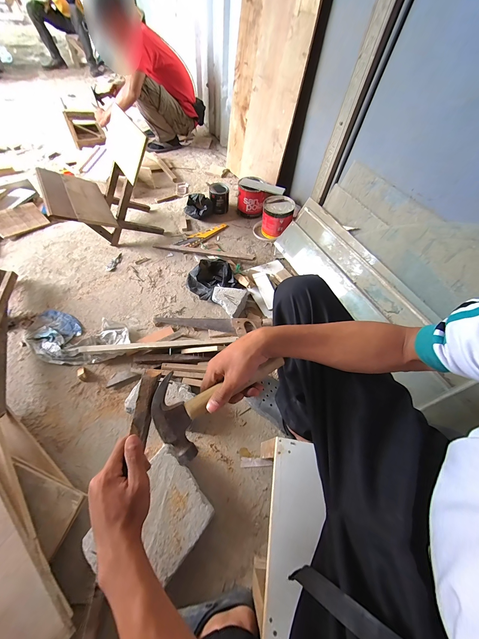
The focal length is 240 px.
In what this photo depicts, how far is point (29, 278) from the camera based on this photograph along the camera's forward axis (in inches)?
38.81

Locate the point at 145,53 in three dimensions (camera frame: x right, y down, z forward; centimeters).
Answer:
(-51.8, -146.9, 122.5)

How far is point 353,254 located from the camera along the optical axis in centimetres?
92.5

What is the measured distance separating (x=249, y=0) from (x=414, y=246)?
122.3 centimetres

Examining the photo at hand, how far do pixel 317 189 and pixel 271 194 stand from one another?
0.238 meters

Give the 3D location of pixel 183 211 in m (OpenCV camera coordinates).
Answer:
(-0.304, -0.589, 1.254)

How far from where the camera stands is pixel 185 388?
0.734 meters

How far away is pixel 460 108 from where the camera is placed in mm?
607

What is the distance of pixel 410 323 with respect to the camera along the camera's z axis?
80.6cm

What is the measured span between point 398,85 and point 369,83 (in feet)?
0.219

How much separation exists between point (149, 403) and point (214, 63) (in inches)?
81.04

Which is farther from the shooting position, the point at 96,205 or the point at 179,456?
the point at 96,205

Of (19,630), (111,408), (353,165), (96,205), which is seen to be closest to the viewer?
(19,630)

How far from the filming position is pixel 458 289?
0.714 meters

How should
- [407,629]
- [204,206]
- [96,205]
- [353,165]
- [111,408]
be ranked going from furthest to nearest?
[204,206] → [96,205] → [353,165] → [111,408] → [407,629]

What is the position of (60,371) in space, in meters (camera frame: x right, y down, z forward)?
(-0.592, 0.165, 0.805)

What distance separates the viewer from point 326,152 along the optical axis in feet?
3.015

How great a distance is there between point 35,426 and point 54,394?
0.299ft

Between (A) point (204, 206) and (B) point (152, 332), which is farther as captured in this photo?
(A) point (204, 206)

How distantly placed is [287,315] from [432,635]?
0.387 meters

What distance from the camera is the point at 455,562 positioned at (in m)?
0.238

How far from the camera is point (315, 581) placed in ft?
1.121

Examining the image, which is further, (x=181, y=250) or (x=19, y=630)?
(x=181, y=250)
